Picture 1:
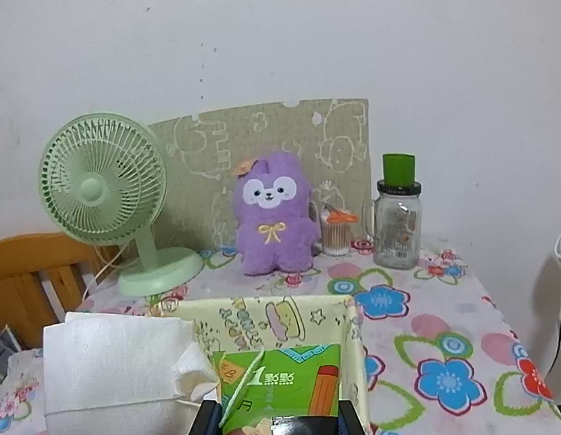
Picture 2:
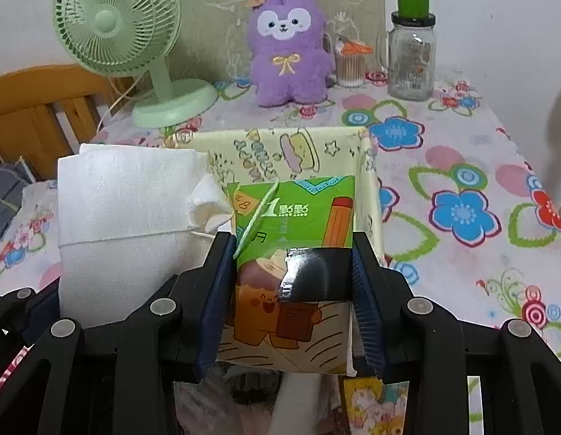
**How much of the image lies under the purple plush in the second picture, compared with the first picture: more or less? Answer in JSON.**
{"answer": "more"}

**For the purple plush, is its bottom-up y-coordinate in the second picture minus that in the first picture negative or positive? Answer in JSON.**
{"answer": "positive"}

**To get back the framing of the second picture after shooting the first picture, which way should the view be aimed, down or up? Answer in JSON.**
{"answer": "down"}

